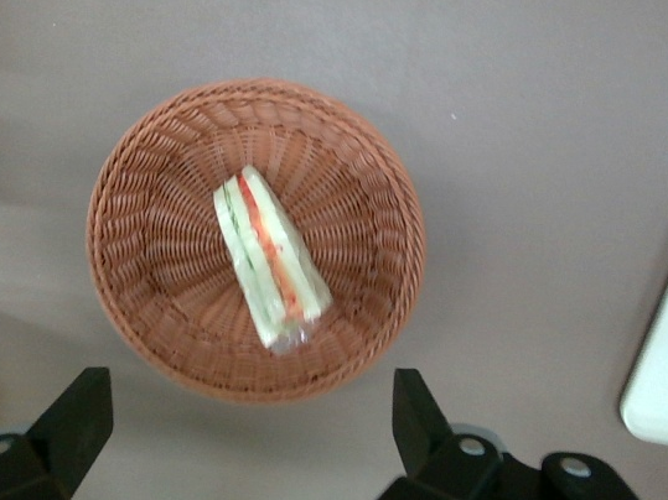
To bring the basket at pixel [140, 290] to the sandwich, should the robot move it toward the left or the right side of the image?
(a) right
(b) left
a
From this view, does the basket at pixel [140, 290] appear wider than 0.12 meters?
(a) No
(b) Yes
b
